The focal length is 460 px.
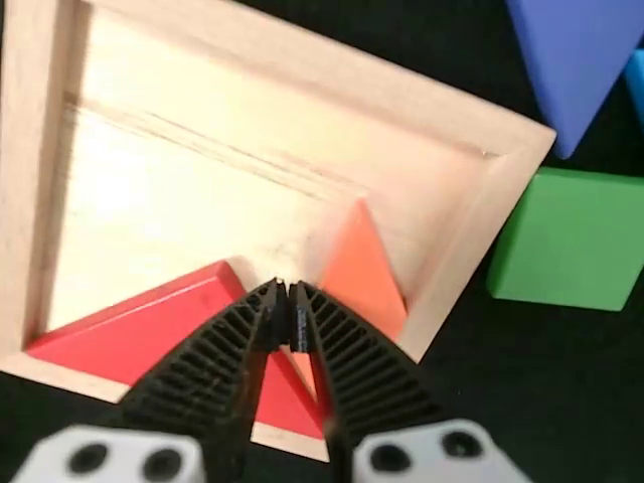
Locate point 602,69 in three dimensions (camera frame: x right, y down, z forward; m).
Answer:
(0.066, -0.038, 0.106)

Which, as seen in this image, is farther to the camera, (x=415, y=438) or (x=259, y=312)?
(x=259, y=312)

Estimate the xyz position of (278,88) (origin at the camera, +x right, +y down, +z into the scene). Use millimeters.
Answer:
(-9, -35, 109)

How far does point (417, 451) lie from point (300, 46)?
0.083 meters

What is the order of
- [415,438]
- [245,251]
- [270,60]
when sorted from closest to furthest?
[415,438] < [270,60] < [245,251]

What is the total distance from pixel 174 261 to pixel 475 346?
9.5 cm

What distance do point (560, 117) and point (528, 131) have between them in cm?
1.0

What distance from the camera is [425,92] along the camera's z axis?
104 mm

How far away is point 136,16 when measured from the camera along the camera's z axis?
0.101 m

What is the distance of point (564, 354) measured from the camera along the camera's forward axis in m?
0.143

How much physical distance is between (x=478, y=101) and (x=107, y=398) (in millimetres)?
140

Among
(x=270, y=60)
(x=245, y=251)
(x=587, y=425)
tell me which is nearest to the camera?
(x=270, y=60)

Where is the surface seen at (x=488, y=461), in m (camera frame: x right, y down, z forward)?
(0.027, 0.036, 0.073)

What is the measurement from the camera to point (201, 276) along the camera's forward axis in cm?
12.9

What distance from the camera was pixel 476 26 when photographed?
0.343 ft

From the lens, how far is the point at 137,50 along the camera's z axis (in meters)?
0.107

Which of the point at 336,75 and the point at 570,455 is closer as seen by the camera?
the point at 336,75

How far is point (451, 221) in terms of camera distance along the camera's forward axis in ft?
0.392

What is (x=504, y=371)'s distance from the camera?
0.482 feet

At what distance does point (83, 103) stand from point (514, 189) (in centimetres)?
10.9

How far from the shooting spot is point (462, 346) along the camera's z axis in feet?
0.470

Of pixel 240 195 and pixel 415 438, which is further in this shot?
pixel 240 195

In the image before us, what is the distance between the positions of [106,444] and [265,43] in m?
0.084
